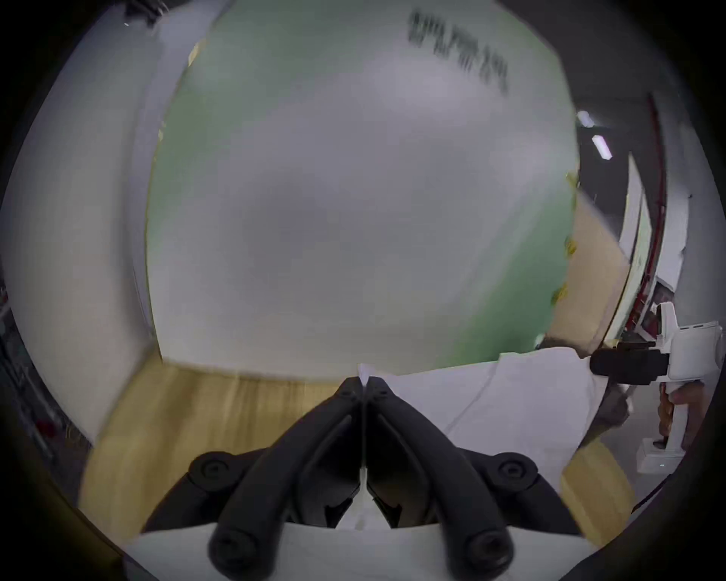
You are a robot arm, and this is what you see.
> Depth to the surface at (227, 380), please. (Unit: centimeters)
36.1 cm
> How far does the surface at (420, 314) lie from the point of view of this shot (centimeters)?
43.6 cm
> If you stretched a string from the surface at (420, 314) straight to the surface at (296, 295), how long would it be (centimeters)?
25.0 cm
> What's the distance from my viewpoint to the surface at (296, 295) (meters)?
0.362 m
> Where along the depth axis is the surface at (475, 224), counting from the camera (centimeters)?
40.3 cm
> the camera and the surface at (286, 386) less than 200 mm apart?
No
